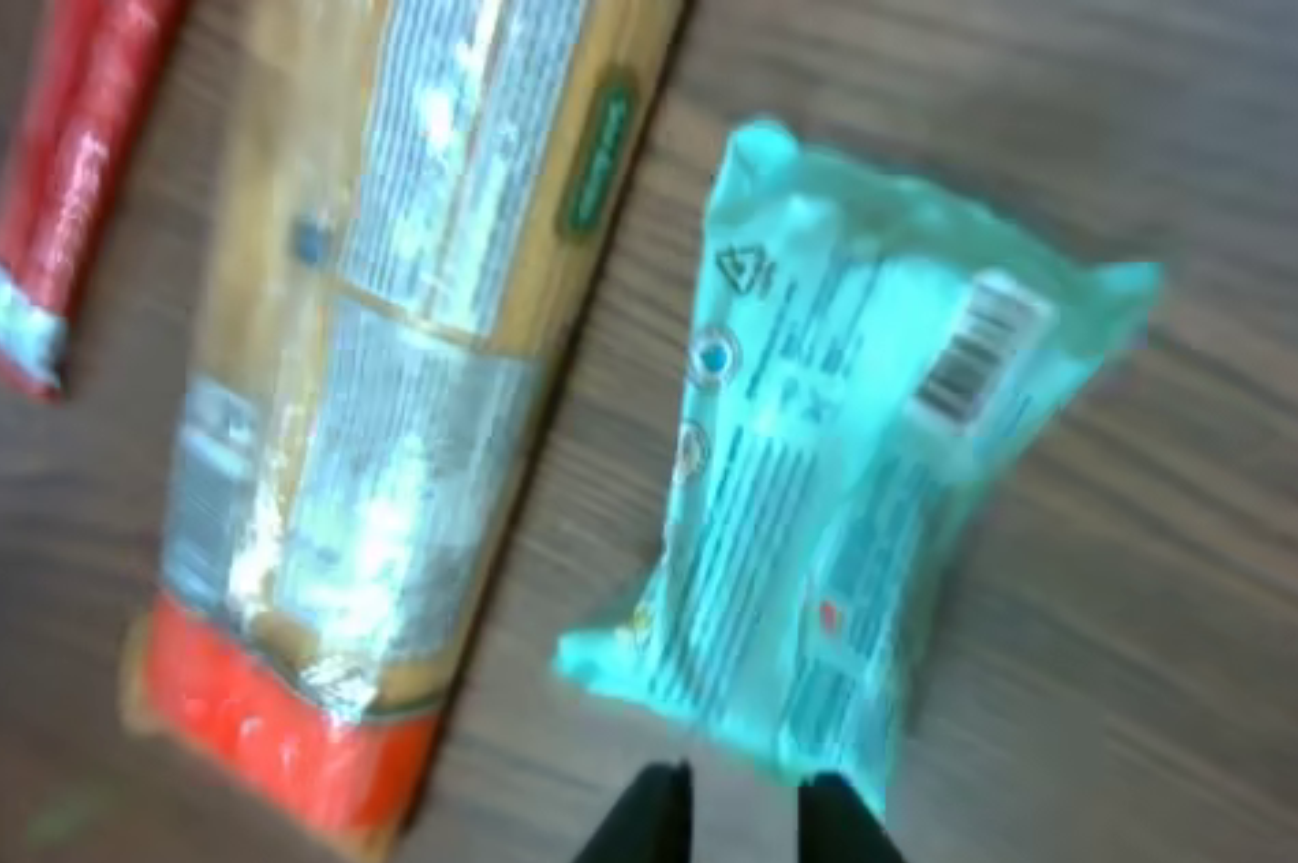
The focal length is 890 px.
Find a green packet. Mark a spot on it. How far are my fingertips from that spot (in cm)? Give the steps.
Where the fingertips would meet: at (745, 813), depth ≈ 9.5 cm
Green packet: at (903, 329), depth ≈ 15.5 cm
Forward = object depth - fingertip depth = 15.5 - 9.5 = 6.0 cm
Right of the fingertips ≈ 2.7 cm
Down from the fingertips ≈ -6.2 cm
Total distance = sqrt(forward^2 + right^2 + down^2) = sqrt(6.0^2 + 2.7^2 + (-6.2)^2) = 9.0 cm
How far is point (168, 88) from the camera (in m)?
0.212
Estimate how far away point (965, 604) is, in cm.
19.1
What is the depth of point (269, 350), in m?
0.187
